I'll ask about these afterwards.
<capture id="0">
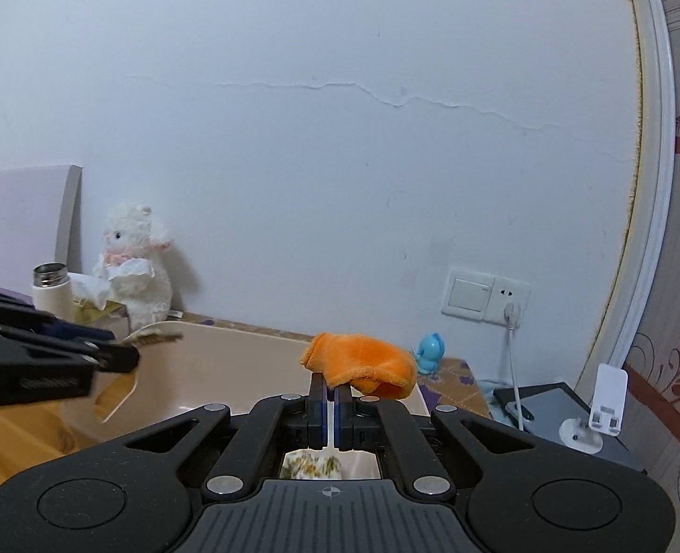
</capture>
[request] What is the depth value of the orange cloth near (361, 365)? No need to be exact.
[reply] 130 mm
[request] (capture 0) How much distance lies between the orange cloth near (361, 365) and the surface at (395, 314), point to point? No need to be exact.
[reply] 519 mm
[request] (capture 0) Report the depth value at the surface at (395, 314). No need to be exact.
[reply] 639 mm
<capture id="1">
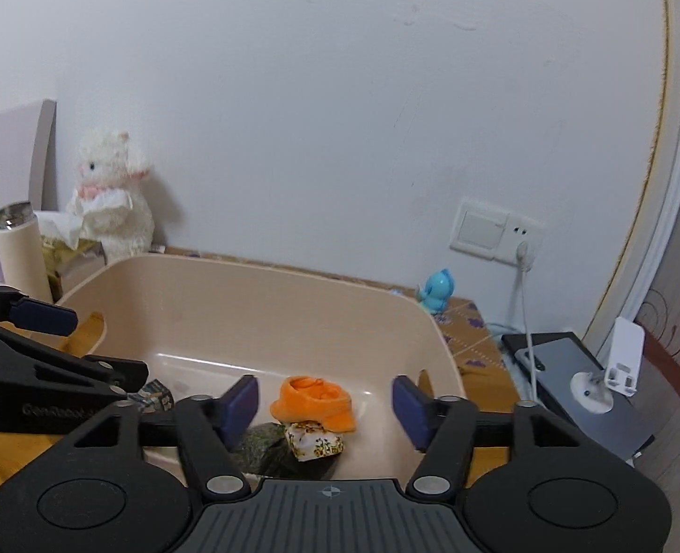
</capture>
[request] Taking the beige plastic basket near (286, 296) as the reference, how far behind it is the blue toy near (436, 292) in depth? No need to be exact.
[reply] 205 mm
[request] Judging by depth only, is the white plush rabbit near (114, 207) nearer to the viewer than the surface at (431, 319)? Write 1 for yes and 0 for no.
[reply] 0
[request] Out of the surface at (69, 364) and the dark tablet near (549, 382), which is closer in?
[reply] The surface at (69, 364)
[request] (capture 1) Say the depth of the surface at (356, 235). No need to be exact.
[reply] 577 mm
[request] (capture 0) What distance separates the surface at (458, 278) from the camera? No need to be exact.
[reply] 612 mm
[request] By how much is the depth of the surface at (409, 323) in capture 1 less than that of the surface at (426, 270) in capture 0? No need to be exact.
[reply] 306 mm
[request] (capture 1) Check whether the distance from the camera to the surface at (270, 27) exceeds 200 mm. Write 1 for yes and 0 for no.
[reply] 1
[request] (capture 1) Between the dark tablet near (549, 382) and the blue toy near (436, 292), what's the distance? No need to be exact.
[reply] 247 mm
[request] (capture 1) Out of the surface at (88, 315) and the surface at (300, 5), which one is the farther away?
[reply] The surface at (300, 5)
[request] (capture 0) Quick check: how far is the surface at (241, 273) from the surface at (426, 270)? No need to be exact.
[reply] 338 mm
